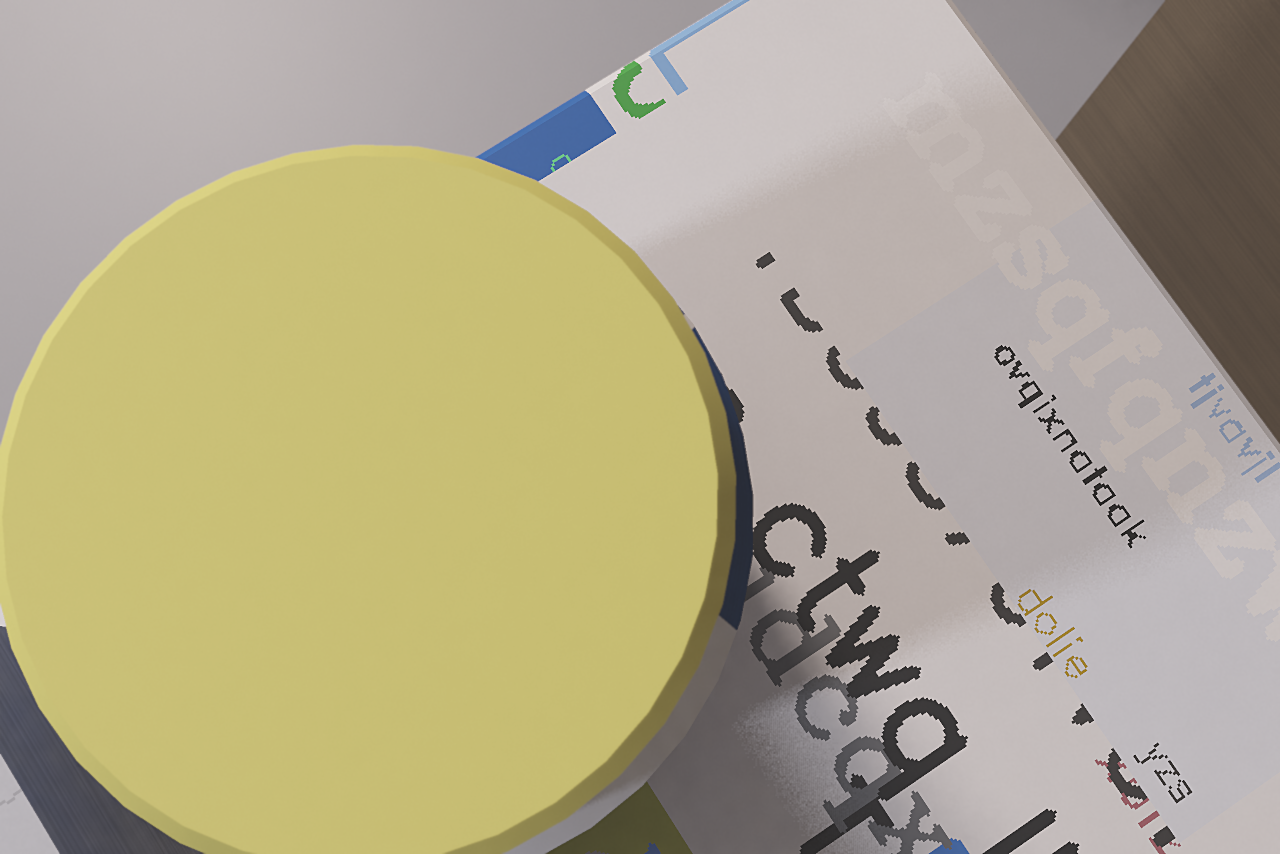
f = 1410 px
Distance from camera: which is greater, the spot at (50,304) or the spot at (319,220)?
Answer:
the spot at (50,304)
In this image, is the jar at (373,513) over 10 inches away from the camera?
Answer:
no
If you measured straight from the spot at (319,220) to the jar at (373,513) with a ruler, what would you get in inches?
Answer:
1.2 inches
